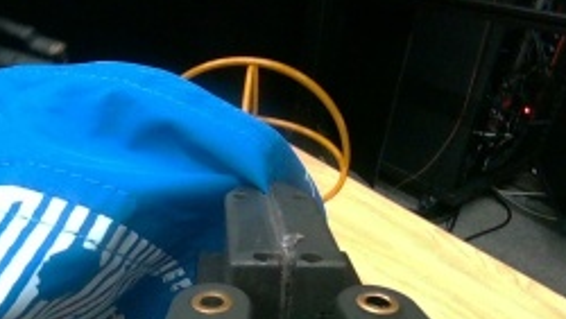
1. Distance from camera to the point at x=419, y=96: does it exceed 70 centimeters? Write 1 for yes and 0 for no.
1
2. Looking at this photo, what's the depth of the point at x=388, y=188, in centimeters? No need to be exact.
190 centimeters.
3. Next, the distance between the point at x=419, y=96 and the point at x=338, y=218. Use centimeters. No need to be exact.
108 centimeters.
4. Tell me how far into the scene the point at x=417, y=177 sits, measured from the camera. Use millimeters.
1802 millimeters.
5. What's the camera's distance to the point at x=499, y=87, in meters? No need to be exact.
1.98 meters.
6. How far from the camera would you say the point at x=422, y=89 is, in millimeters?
1641 millimeters.
